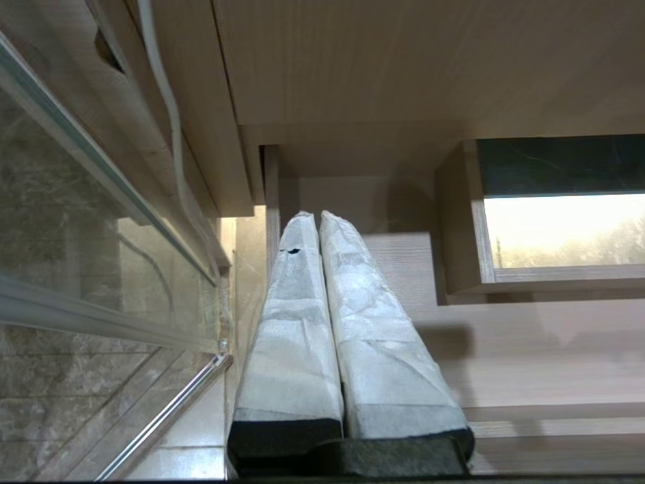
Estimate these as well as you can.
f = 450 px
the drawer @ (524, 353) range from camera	61 centimetres
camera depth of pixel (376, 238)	63 centimetres
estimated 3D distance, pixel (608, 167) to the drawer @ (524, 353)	32 centimetres
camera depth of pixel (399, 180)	66 centimetres
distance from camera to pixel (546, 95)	43 centimetres
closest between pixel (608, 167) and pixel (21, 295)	Pixel (21, 295)
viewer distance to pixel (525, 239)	66 centimetres
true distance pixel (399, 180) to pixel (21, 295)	53 centimetres
